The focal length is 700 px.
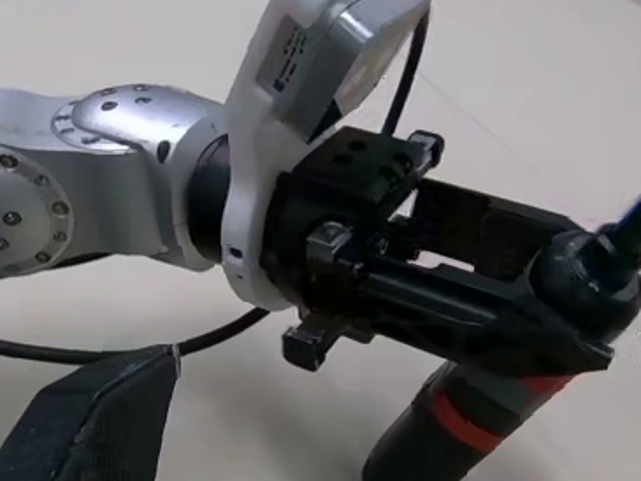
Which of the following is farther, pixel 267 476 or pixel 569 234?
pixel 267 476

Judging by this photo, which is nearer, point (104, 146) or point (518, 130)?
point (104, 146)

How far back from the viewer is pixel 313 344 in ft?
0.706

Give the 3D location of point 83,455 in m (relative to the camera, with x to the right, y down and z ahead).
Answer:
(-0.024, 0.022, 0.068)

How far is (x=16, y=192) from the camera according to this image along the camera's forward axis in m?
0.227

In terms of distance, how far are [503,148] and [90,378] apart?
19.25 inches

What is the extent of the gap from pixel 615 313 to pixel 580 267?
15 mm

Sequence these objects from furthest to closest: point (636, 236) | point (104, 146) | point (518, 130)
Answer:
point (518, 130) → point (104, 146) → point (636, 236)

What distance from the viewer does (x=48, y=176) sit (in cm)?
22.8

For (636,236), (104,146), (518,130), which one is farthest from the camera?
(518,130)

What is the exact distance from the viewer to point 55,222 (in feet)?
0.774

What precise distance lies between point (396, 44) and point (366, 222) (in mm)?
51

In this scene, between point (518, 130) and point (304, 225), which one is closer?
point (304, 225)

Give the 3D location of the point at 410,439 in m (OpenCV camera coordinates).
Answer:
(0.033, 0.074, 0.248)

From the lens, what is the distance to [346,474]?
28.4 centimetres

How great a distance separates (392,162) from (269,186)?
0.131ft

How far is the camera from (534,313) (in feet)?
0.588

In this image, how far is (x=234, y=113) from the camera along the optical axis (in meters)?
0.201

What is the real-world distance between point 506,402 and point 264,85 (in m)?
0.119

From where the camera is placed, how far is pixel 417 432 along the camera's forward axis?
244 mm

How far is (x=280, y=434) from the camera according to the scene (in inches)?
11.79

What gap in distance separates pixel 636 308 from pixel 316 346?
0.094 meters

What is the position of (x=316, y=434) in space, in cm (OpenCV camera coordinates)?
(-0.2, 8.6, 30.0)
